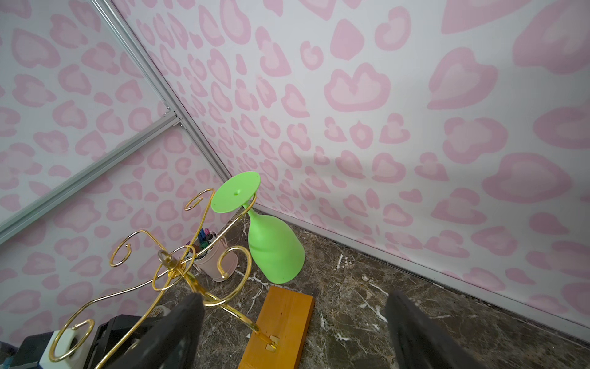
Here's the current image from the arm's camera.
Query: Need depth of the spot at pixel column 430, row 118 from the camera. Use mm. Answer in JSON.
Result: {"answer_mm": 266}
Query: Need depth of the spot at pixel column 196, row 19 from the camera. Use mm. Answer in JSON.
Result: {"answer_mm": 402}
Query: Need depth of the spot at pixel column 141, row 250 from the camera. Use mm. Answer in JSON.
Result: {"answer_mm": 679}
